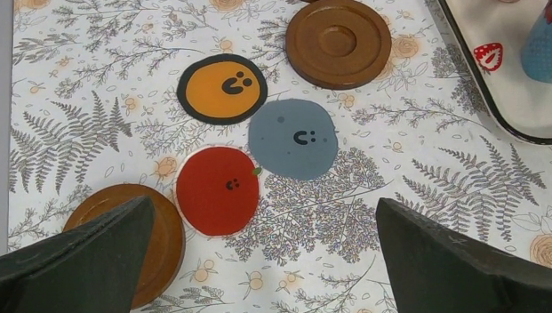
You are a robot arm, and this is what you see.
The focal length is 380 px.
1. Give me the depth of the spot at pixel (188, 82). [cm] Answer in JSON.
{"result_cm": 39.4}
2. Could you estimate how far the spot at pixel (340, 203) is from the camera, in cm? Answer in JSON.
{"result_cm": 34.7}
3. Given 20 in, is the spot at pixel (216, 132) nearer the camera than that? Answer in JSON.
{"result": true}
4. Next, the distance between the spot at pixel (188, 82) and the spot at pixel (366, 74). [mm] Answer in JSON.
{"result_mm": 182}
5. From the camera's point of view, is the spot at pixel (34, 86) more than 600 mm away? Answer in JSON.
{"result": false}
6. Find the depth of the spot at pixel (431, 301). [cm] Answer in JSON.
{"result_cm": 10.1}
